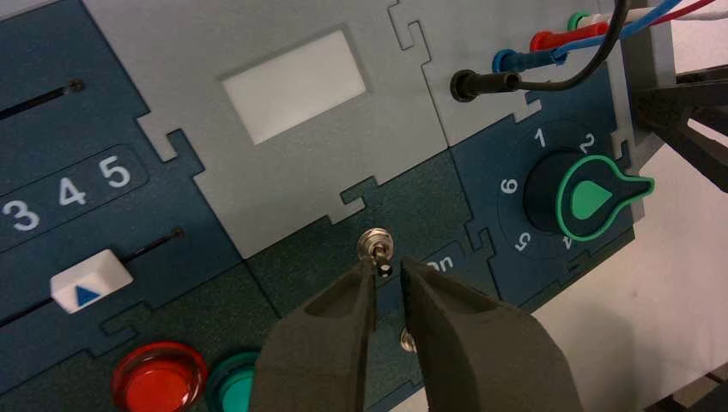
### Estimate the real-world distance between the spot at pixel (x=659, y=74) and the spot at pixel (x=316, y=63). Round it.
8 inches

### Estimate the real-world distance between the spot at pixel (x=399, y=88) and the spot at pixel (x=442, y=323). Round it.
4 inches

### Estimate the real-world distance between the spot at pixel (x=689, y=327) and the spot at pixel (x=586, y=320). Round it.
7 inches

